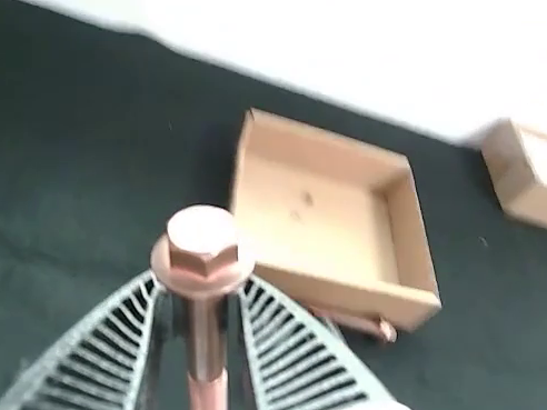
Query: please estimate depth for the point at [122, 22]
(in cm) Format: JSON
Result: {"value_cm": 49.3}
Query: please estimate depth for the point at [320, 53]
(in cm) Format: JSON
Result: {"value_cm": 51.6}
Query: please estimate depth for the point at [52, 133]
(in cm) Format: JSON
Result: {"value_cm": 36.6}
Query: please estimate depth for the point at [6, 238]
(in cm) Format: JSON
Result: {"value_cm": 29.9}
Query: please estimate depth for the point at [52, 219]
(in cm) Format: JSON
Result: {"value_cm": 32.0}
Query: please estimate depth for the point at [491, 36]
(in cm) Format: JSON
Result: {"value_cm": 50.0}
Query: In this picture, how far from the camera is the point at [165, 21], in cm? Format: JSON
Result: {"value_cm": 49.4}
